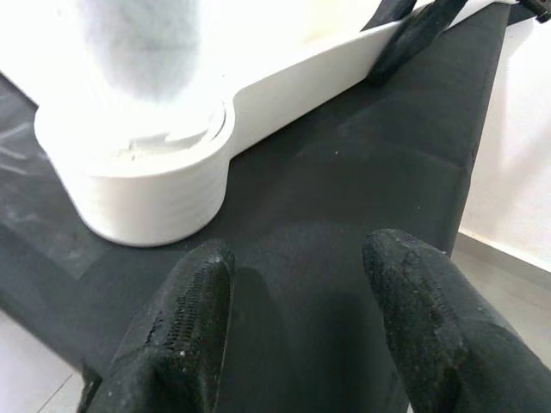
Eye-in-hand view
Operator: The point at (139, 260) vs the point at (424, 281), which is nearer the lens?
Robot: the point at (424, 281)
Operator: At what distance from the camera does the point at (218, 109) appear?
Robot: approximately 0.103 m
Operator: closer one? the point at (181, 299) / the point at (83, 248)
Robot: the point at (181, 299)
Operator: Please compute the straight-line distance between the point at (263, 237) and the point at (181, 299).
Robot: approximately 0.069 m
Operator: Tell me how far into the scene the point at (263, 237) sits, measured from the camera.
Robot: approximately 0.137 m
